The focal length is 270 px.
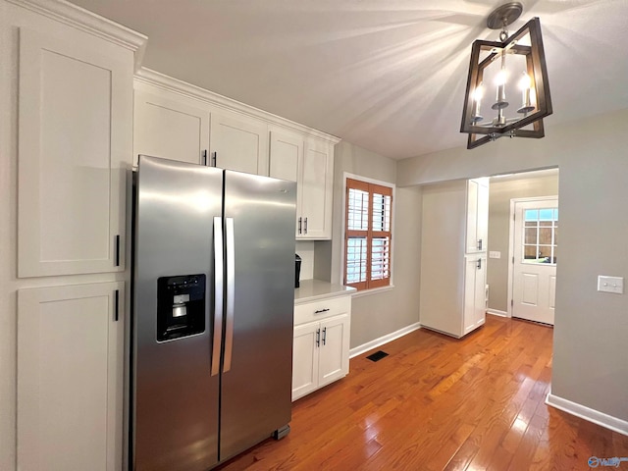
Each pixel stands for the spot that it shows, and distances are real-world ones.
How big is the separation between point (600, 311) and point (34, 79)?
377cm

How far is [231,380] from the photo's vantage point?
1604 millimetres

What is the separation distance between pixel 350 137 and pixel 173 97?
1697mm

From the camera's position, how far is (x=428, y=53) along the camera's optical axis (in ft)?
4.91

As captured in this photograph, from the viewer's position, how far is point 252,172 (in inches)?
89.2

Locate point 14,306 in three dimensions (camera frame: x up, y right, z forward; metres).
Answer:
(-0.30, -1.27, 1.16)

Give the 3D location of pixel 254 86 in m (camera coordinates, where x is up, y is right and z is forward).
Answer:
(1.04, -0.41, 1.91)

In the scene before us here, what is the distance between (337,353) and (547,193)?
4.35 m

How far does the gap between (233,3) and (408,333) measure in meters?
3.98

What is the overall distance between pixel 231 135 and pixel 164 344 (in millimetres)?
1548

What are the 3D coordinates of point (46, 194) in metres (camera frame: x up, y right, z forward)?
(0.18, -1.19, 1.21)

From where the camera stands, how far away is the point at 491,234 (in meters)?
4.96

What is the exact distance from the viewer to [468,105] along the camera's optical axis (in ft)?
3.83

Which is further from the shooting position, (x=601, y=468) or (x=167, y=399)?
(x=601, y=468)

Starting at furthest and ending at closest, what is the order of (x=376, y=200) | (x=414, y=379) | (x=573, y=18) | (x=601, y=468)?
(x=376, y=200) > (x=414, y=379) > (x=601, y=468) > (x=573, y=18)

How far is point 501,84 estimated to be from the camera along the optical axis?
3.78 ft

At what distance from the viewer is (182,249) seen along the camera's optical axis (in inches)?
55.7

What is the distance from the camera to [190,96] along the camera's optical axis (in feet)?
6.33

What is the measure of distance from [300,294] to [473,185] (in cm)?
293

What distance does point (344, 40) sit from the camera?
4.68 ft

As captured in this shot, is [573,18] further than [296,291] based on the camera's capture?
No

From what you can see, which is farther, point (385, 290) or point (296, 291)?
point (385, 290)

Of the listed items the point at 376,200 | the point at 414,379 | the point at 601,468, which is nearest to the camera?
the point at 601,468
